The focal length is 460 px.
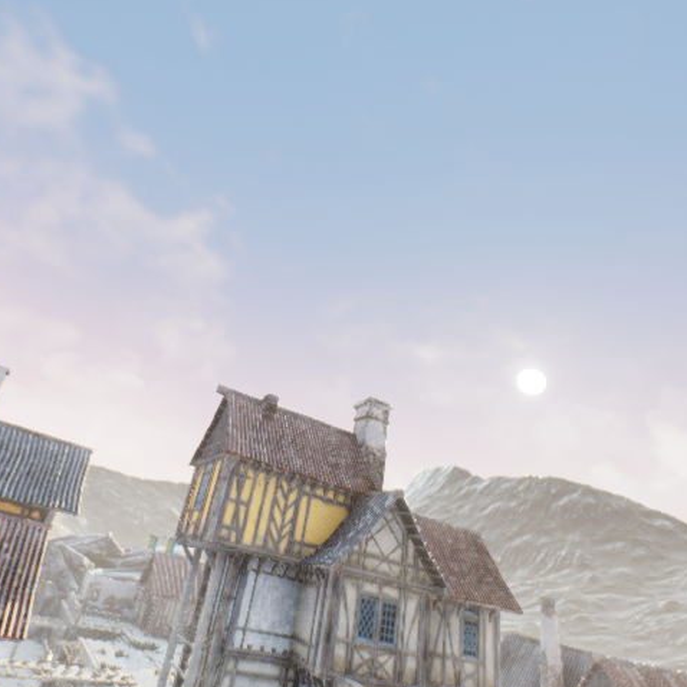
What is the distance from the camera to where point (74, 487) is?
20.7 meters

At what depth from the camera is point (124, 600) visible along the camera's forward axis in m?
43.9

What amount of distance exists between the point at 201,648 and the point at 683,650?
7612 centimetres

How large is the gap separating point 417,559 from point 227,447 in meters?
8.31

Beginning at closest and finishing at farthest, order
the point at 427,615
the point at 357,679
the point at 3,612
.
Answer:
1. the point at 3,612
2. the point at 357,679
3. the point at 427,615

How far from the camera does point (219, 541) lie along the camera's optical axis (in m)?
16.1

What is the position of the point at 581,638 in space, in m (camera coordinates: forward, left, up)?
(71.99, -33.37, -42.33)

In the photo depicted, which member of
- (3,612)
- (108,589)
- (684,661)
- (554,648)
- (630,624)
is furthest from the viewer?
(630,624)

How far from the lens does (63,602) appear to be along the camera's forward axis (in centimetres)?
4487

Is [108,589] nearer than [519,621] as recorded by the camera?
Yes

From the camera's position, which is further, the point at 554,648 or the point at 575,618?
the point at 575,618

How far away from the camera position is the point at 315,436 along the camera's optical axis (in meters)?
21.2

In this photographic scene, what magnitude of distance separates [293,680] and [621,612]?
8486 cm

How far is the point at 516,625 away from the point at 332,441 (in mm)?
69133

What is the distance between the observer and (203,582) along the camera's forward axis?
61.5 feet

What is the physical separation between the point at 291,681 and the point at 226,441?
8524 mm

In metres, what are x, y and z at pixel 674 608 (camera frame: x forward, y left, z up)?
(78.45, -50.24, -40.87)

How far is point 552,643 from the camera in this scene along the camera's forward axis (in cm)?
2576

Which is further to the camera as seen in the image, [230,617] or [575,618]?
[575,618]

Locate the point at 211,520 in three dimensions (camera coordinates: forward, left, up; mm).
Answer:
(16284, 4733, -6317)

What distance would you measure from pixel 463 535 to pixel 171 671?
20291 millimetres

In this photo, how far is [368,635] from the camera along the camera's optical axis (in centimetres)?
1635

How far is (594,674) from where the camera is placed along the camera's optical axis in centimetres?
2396
